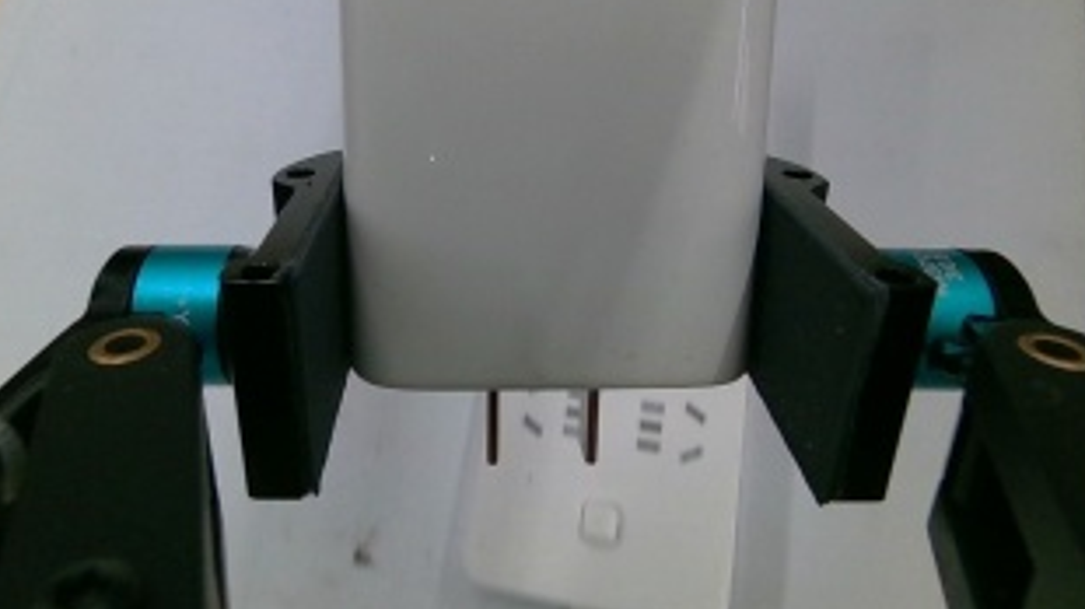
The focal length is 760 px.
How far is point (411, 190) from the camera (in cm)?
8.9
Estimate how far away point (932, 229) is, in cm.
29.9
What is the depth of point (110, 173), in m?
0.343
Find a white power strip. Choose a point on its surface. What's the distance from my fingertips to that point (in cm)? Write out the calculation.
Where the fingertips would meet: at (540, 216), depth ≈ 11.2 cm
White power strip: at (603, 540), depth ≈ 24.4 cm
Ahead = object depth - fingertip depth = 24.4 - 11.2 = 13.2 cm
Right of the fingertips ≈ 3.2 cm
Down from the fingertips ≈ 10.7 cm
Total distance = √(ahead² + right² + down²) = √(13.2² + 3.2² + 10.7²) = 17.3 cm
